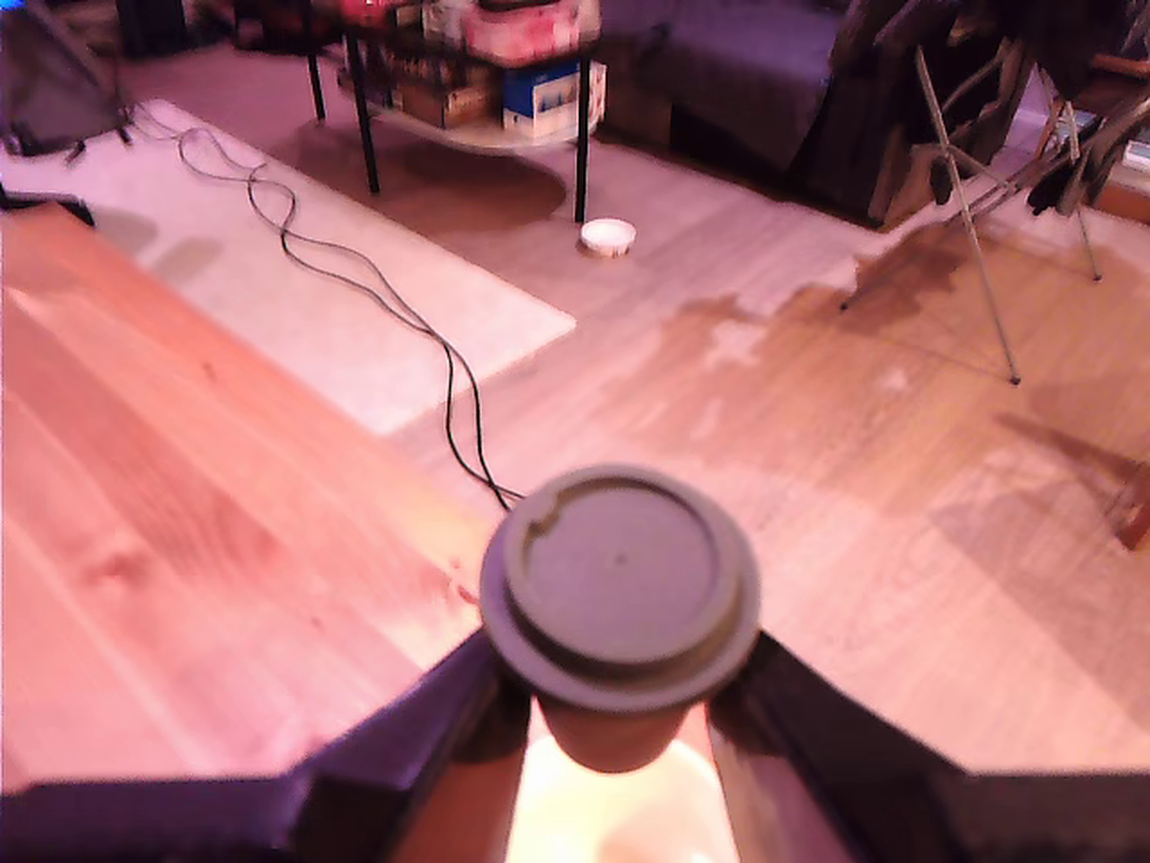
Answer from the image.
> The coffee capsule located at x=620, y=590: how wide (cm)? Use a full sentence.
The coffee capsule located at x=620, y=590 is roughly 3.5 cm across.
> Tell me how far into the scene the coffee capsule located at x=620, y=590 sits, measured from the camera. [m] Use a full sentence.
From where the picture was taken, the coffee capsule located at x=620, y=590 is about 0.098 m away.
